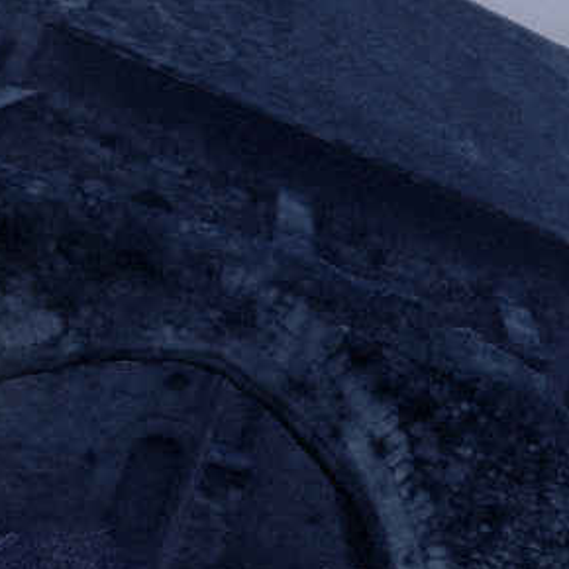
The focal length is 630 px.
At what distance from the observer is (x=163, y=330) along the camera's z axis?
223 inches

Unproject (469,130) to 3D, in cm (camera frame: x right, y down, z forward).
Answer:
(366, -306, 1211)

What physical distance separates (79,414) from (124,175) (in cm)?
366

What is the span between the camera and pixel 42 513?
953 centimetres

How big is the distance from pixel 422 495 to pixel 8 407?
6228mm

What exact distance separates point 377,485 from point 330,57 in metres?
8.25

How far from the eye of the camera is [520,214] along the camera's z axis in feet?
36.0

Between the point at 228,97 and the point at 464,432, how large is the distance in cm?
587

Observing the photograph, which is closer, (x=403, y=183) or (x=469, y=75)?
(x=403, y=183)

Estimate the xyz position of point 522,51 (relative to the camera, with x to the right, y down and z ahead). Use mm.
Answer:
(5931, -5796, 15091)

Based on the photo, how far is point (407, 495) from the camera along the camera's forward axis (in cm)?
608

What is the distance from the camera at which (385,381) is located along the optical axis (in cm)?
597

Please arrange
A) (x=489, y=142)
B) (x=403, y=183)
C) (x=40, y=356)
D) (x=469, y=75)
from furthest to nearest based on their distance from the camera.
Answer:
(x=469, y=75) > (x=489, y=142) > (x=403, y=183) > (x=40, y=356)

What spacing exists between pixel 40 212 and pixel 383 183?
6.57m

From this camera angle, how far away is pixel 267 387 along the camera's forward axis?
5810 millimetres

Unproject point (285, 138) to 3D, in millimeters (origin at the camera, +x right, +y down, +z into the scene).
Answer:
(29, -2438, 10190)

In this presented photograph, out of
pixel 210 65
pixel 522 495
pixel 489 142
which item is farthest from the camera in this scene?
pixel 489 142

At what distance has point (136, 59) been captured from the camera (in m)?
8.90

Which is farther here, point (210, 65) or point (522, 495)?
point (210, 65)

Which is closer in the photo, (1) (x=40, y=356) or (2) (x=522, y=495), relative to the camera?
(1) (x=40, y=356)

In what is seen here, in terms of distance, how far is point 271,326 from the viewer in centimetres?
581

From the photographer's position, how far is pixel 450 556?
20.2 feet

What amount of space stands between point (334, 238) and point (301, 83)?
2.79 meters
